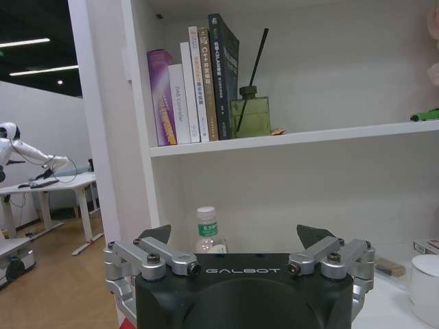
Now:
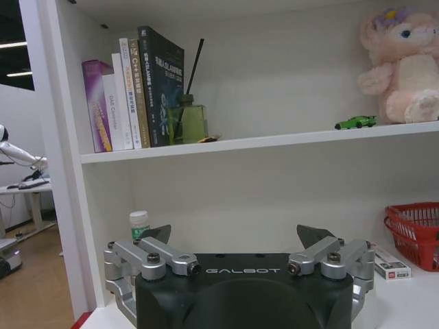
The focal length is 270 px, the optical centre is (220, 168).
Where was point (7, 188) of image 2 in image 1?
[18, 187]
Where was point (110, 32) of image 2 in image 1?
[163, 23]
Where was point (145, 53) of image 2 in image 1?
[216, 42]
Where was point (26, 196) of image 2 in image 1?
[34, 195]
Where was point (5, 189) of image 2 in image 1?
[15, 188]
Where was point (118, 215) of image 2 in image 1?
[174, 211]
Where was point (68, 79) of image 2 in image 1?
[139, 69]
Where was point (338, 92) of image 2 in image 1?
[397, 85]
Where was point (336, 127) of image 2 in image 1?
[413, 118]
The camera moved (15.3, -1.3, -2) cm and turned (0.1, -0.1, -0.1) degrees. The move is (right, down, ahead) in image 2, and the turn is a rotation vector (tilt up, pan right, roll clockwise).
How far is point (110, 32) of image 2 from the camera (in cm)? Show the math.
Match in image 1: (163, 23)
Lens distortion: small
With the camera's turn undone = (163, 23) rotated by (-0.1, 0.1, 0.1) degrees = (164, 24)
Parallax in x = 164 - 110 = 54 px
Pixels from centre = 164 - 220 = -56 px
Depth = (focal length * move right - pixels from centre * move ahead) / parallax = (270 * 15.3 - (-56) * (-2)) / 54 = (4131 - 112) / 54 = 4019 / 54 = 74.4 cm
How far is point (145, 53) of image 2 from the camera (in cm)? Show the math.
Match in image 1: (216, 42)
Lens distortion: small
With the camera's turn undone = (216, 42) rotated by (-0.1, 0.1, 0.1) degrees = (217, 43)
Parallax in x = 217 - 145 = 72 px
Pixels from centre = 217 - 220 = -3 px
Depth = (focal length * move right - pixels from centre * move ahead) / parallax = (270 * 15.3 - (-3) * (-2)) / 72 = (4131 - 6) / 72 = 4125 / 72 = 57.3 cm
